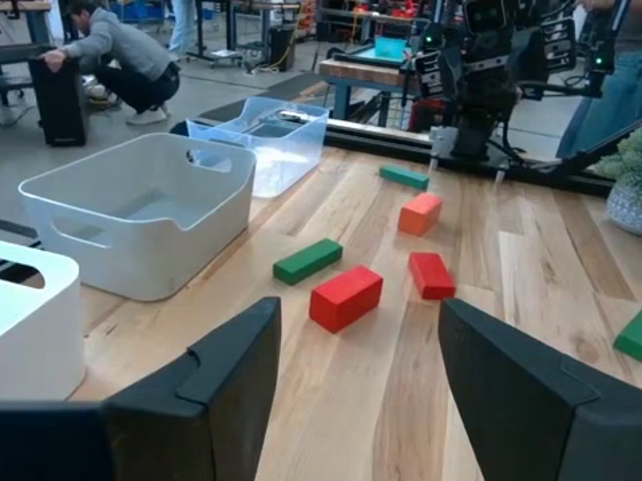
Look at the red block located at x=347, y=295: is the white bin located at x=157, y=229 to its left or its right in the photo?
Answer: left
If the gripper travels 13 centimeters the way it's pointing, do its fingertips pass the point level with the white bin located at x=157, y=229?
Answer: no
